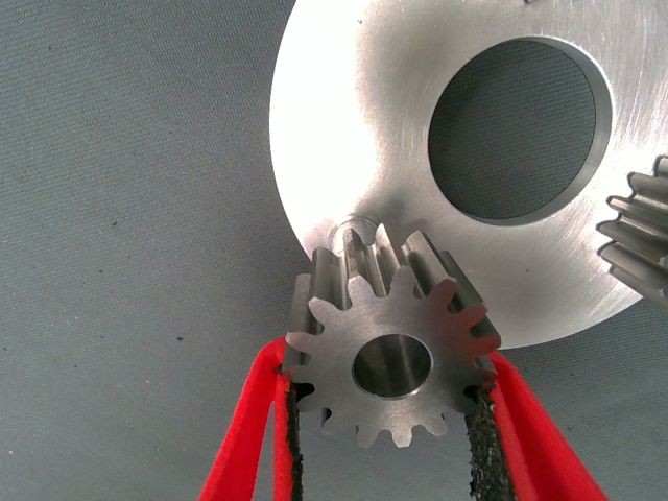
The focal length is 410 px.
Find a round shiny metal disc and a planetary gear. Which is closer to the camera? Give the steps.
Round shiny metal disc: at (365, 68), depth ≈ 10.6 cm
Planetary gear: at (392, 360), depth ≈ 8.3 cm
Comparison: 8.3 < 10.6
Answer: planetary gear
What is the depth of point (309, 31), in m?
0.103
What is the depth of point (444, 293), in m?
0.072
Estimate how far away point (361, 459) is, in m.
0.164
